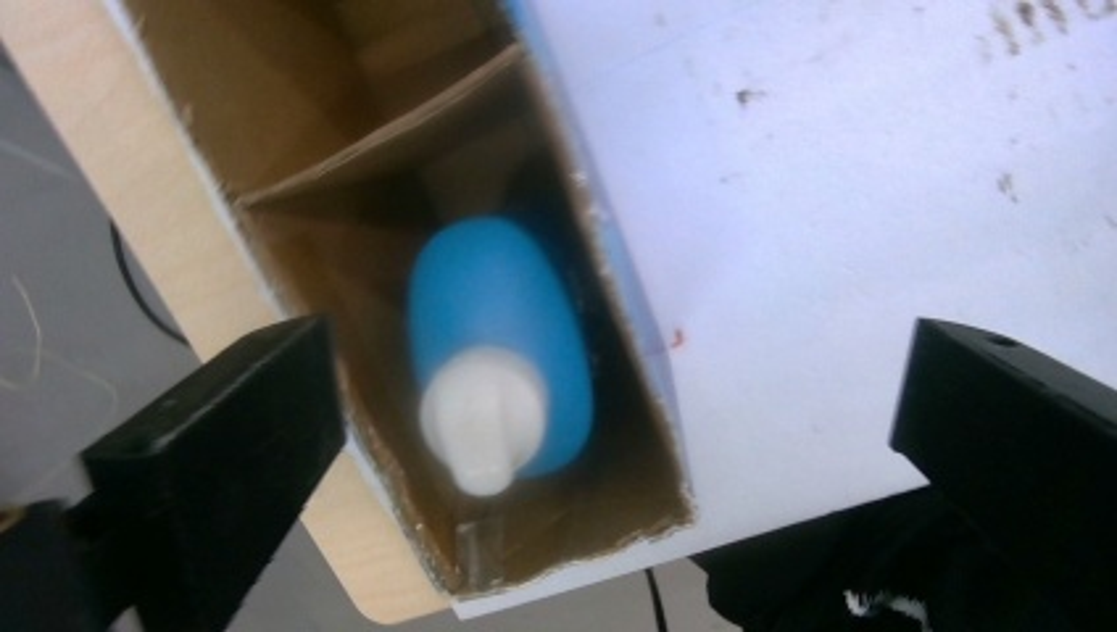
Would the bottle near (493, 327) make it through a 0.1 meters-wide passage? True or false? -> True
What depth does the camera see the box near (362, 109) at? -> About 28 centimeters.
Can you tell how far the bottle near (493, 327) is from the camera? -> Approximately 16 centimeters.
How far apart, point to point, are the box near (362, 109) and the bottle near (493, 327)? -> They're about 18 centimeters apart.
